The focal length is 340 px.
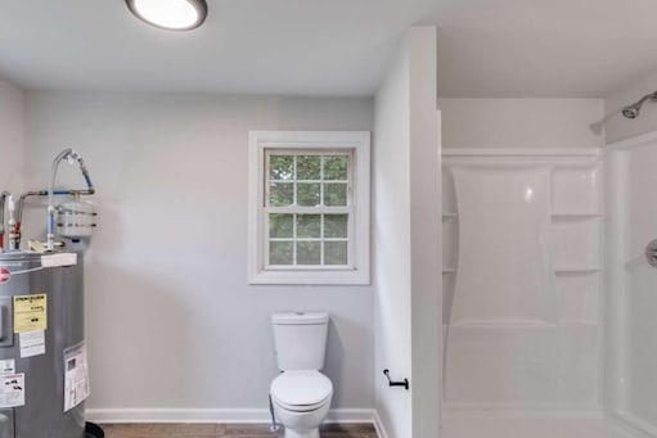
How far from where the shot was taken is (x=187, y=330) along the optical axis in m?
2.17

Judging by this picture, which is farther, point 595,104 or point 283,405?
point 595,104

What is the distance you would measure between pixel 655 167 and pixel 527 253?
2.71 ft

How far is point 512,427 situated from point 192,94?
3022 mm

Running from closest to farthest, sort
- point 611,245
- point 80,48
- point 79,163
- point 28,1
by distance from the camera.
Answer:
point 28,1, point 80,48, point 79,163, point 611,245

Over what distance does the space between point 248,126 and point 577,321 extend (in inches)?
102

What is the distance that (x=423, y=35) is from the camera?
1.59 m

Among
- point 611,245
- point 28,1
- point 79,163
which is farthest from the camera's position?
point 611,245

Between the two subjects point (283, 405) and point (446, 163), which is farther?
point (446, 163)

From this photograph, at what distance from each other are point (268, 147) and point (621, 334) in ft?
8.63

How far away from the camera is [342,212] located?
94.0 inches

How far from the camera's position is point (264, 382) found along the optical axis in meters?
2.22

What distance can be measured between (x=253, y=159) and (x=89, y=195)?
1.10 m

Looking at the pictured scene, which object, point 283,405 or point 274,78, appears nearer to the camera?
point 283,405

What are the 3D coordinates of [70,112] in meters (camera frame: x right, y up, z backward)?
(-1.71, 0.70, -2.12)

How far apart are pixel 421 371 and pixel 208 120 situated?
1950 millimetres

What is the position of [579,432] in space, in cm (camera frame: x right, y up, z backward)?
(156, -134, -224)

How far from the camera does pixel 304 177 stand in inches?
95.0

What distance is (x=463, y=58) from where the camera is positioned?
75.8 inches

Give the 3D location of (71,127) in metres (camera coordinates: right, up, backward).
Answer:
(-1.70, 0.60, -2.12)

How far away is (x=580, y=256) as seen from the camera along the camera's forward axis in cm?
247

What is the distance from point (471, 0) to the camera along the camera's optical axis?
145cm

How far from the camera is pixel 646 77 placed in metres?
2.26
